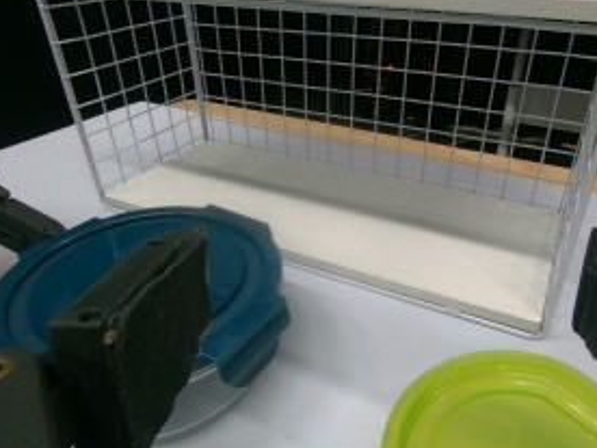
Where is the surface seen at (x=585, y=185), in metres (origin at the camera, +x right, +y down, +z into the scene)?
(0.153, -0.021, 0.237)

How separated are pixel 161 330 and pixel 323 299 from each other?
264 millimetres

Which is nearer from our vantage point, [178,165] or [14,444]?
[14,444]

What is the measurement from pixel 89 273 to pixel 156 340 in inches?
8.59

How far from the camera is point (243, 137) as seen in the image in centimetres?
59.2

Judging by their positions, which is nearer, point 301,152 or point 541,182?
point 541,182

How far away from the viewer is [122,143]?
1.972ft

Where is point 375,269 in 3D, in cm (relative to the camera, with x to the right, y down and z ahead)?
(5.7, 3.3, 34.0)

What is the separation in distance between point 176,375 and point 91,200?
436 mm

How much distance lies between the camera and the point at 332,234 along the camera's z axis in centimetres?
38.2

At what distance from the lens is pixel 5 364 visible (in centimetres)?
6.4

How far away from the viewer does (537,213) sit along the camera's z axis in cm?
39.4

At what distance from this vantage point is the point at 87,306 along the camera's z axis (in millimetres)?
69

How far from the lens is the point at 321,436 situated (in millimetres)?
243

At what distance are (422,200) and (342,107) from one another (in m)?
1.486

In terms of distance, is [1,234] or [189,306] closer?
[189,306]

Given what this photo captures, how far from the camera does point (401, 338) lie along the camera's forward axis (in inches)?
11.74

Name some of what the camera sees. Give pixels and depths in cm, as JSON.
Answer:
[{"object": "yellow-green translucent container", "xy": [524, 427], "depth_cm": 17.6}, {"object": "dark blue clip-on lid", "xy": [76, 267], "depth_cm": 27.4}]
